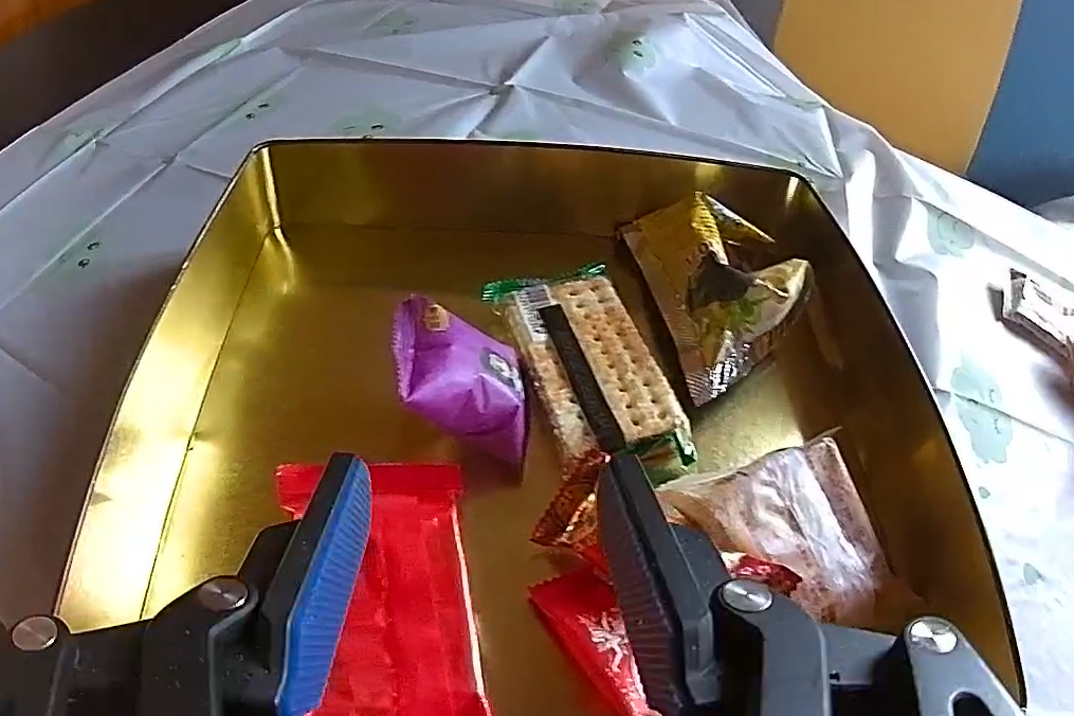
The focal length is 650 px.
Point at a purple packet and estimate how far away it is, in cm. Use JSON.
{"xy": [461, 383], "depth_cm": 21.2}
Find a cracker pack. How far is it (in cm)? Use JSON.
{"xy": [599, 368], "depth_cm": 24.2}
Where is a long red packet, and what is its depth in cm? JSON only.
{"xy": [408, 638], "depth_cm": 17.2}
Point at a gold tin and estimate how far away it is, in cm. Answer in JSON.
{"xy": [160, 362], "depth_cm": 21.0}
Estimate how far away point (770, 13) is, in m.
0.862
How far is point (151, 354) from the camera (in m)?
0.203
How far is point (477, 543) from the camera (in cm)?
21.1
